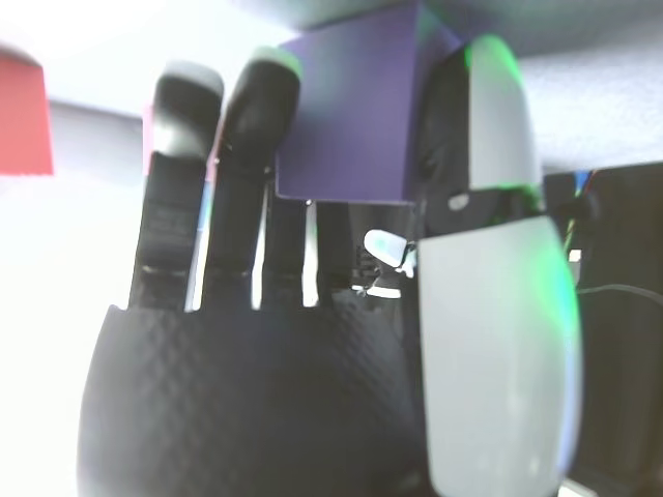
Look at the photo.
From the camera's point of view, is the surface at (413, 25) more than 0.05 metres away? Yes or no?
Yes
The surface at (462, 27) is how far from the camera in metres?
0.085
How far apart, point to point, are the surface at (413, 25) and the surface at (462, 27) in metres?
0.022
